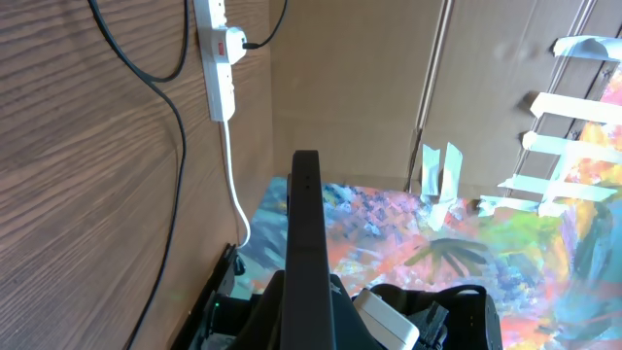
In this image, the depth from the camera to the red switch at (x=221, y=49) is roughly 46.1 cm.
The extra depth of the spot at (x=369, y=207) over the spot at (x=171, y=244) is 63.1 cm.
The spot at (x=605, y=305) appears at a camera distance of 114.0 cm.
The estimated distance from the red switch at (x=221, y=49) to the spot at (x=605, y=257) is 133.7 cm.
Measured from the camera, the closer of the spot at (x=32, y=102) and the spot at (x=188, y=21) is the spot at (x=32, y=102).
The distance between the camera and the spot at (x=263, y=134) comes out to 87.9 cm.
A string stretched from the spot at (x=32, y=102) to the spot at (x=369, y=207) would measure 96.0 cm.
